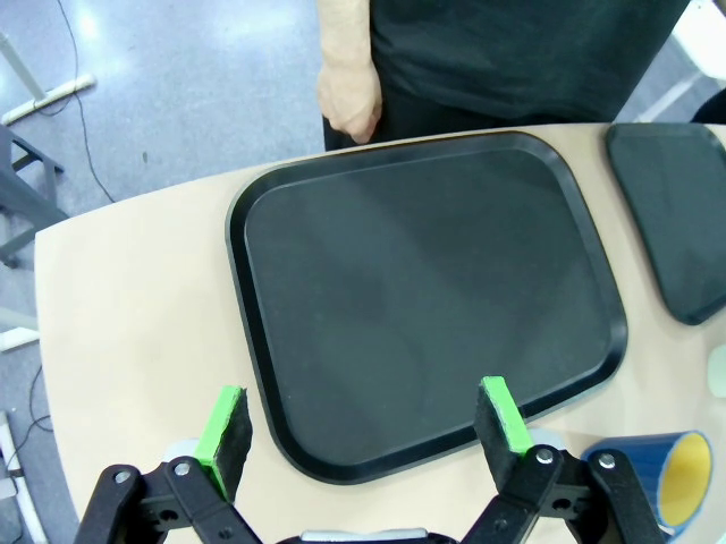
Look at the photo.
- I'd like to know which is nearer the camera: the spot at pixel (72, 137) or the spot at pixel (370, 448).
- the spot at pixel (370, 448)
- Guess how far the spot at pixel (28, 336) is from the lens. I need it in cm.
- 103.2 cm
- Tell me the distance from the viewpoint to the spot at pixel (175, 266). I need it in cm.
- 32.0 cm
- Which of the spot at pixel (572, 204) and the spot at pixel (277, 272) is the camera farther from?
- the spot at pixel (572, 204)
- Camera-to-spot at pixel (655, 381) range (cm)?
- 35.8 cm
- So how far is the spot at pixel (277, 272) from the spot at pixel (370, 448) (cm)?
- 15.9 cm
